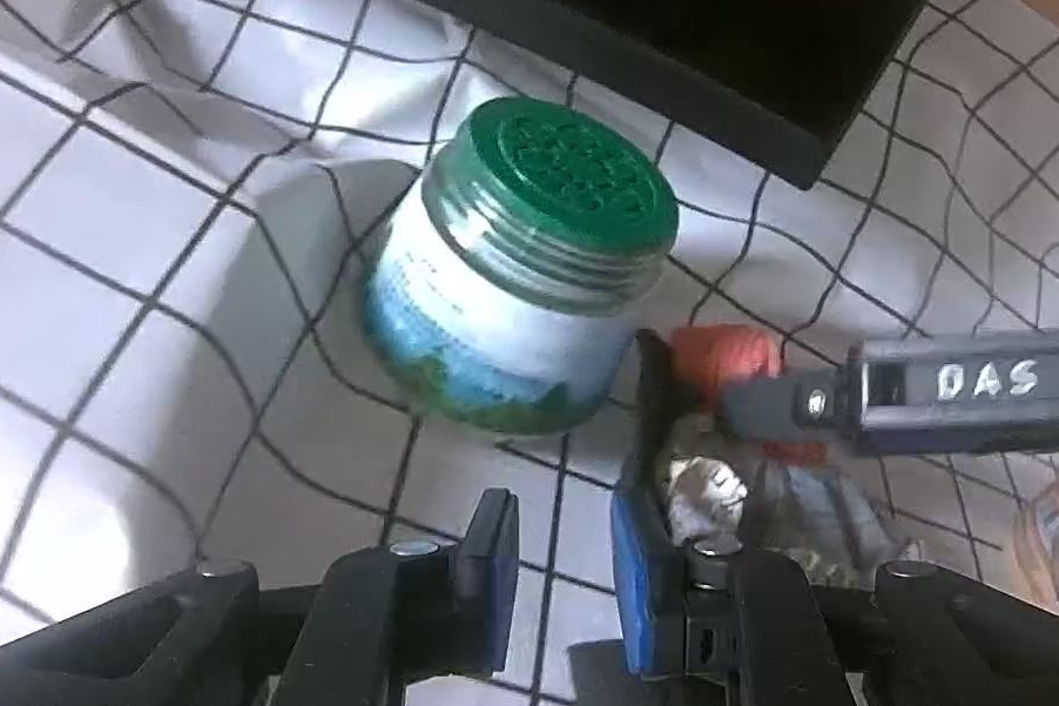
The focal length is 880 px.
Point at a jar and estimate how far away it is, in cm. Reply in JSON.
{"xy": [530, 239], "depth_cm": 21.4}
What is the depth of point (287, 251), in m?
0.229
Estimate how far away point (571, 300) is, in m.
0.224
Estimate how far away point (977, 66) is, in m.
0.371
